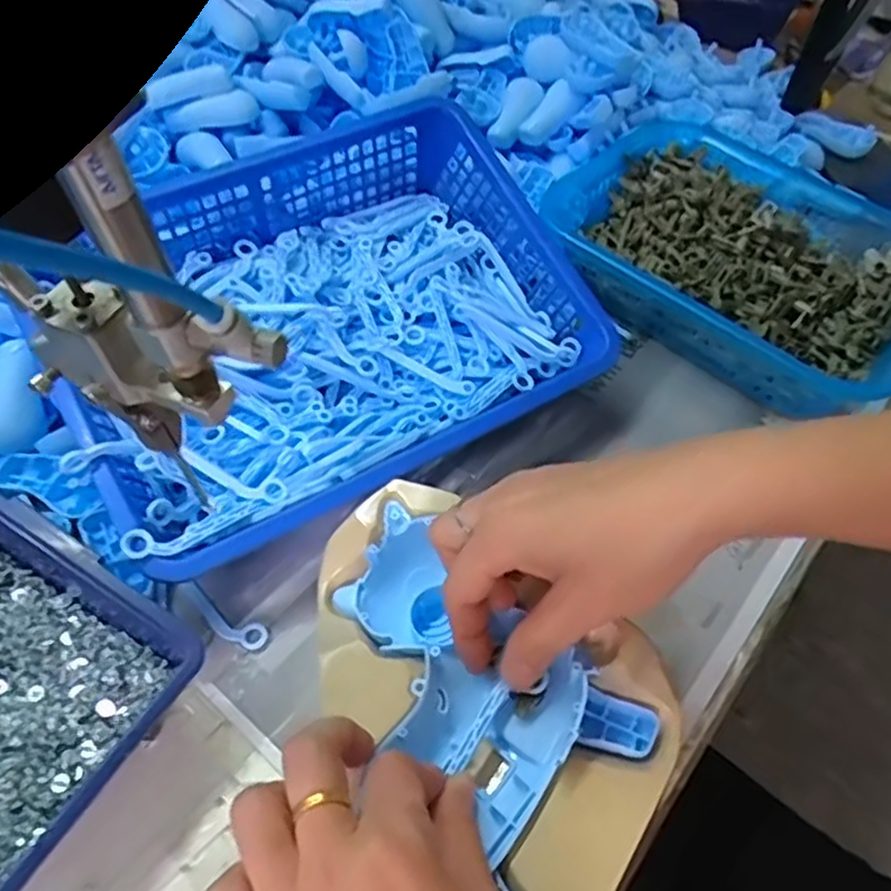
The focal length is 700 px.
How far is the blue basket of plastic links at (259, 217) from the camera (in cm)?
40.8
